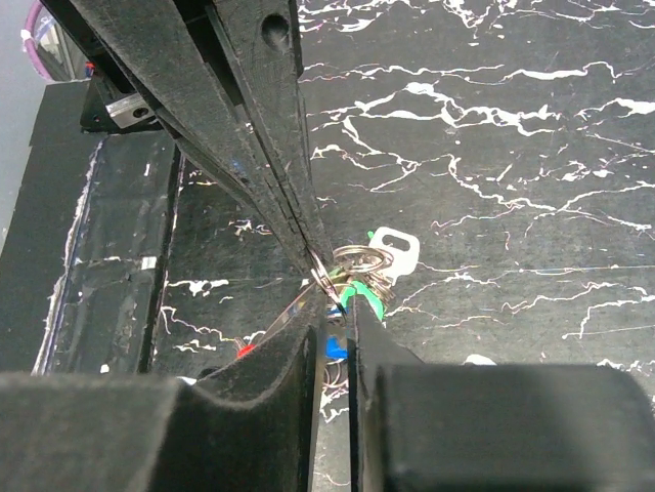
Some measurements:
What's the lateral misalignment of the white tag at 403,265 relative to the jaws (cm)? 3.9 cm right.
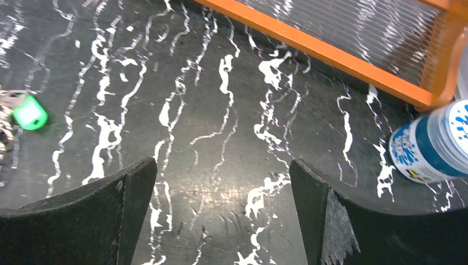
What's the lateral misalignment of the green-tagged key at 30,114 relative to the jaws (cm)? 18.1 cm left.
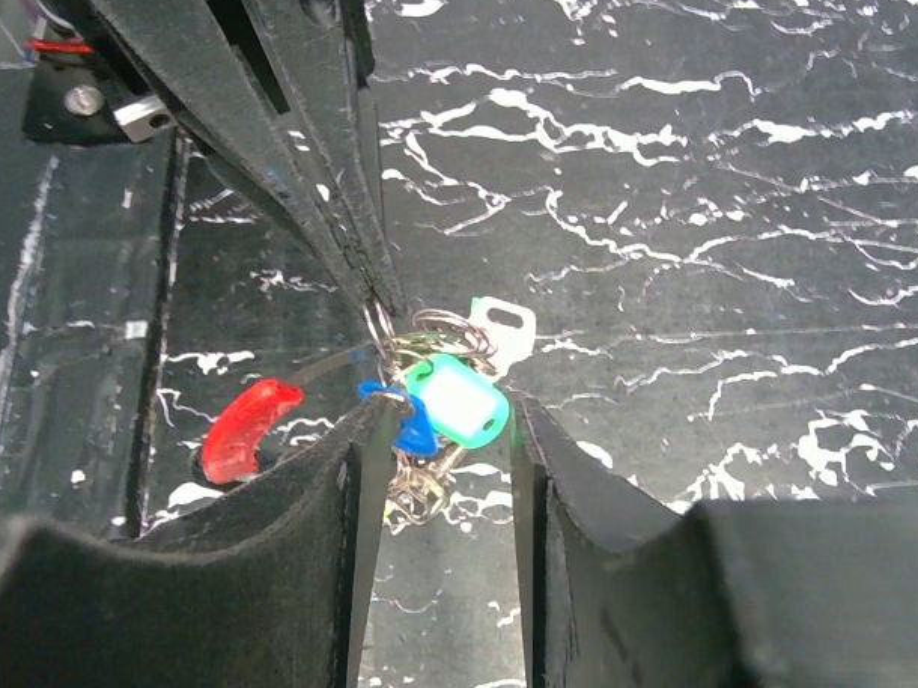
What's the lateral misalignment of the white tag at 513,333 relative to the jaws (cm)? 2.6 cm right.
